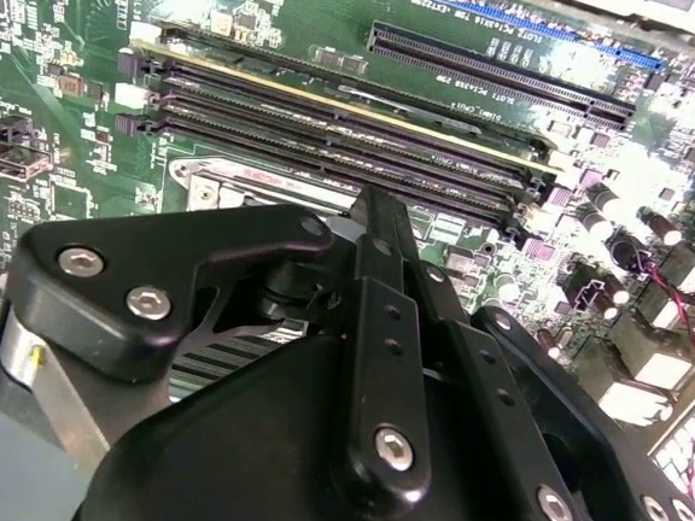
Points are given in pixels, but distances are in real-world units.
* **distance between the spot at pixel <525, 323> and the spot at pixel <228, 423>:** 7in.
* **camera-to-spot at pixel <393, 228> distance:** 5in.
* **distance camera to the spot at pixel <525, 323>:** 8in.
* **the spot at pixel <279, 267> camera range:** 4in.
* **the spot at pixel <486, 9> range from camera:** 6in.
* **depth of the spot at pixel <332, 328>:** 4in.
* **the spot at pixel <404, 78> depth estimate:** 6in.
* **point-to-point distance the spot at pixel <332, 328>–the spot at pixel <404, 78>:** 4in.
